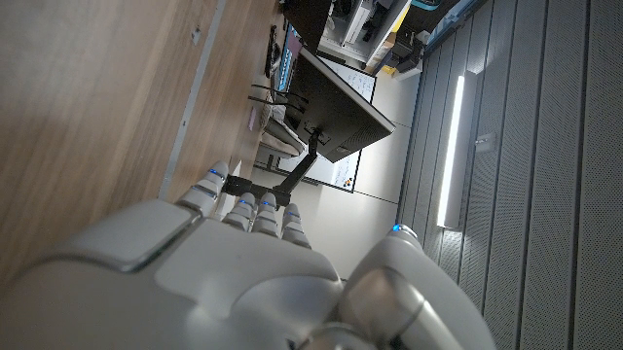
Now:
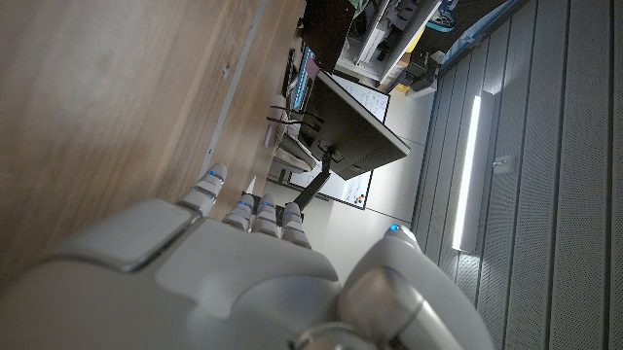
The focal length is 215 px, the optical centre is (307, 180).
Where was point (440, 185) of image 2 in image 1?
[425, 165]
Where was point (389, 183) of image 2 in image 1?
[377, 165]
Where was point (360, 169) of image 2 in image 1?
[347, 150]
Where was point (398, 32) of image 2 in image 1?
[383, 11]
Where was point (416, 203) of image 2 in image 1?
[402, 184]
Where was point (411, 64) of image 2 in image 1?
[397, 45]
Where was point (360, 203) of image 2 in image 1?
[349, 186]
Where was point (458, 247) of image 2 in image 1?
[442, 224]
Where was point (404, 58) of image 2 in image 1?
[390, 39]
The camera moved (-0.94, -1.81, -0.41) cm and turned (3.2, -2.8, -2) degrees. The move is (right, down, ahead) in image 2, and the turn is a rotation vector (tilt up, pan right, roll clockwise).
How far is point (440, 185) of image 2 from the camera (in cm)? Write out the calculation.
In image 1: (425, 165)
Lens distortion: small
Corrected for the turn = (425, 165) rotated by (-3.2, 2.8, 2) degrees = (439, 181)
Shift in y = 181 − 185 = -4 px, too small to triangulate
Estimated depth ≈ 213.2 cm
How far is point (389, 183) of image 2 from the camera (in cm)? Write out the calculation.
In image 1: (377, 165)
Lens distortion: small
Corrected for the turn = (377, 165) rotated by (-3.2, 2.8, 2) degrees = (389, 180)
Shift in y = 180 − 183 = -3 px, too small to triangulate
Estimated depth ≈ 243.6 cm
